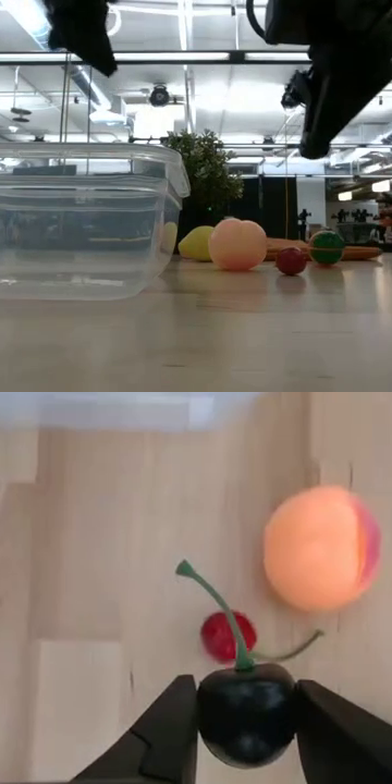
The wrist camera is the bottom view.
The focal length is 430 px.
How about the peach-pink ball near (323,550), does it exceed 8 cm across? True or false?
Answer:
false
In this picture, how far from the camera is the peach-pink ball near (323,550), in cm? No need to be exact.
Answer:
The depth is 18 cm.
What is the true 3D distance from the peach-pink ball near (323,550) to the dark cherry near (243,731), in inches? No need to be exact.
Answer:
About 4 in.
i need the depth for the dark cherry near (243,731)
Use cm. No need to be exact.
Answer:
Depth: 10 cm.
